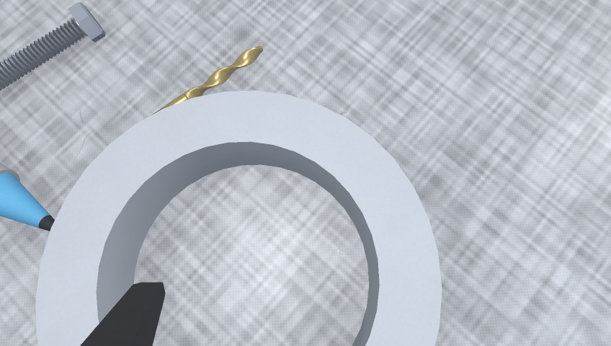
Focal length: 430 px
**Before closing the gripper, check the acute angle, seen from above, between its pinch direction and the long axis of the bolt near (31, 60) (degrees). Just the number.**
36

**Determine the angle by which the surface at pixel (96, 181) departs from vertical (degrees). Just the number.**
90

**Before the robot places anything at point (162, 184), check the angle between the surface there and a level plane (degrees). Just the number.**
90

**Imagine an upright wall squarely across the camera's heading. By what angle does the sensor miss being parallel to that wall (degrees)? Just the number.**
75

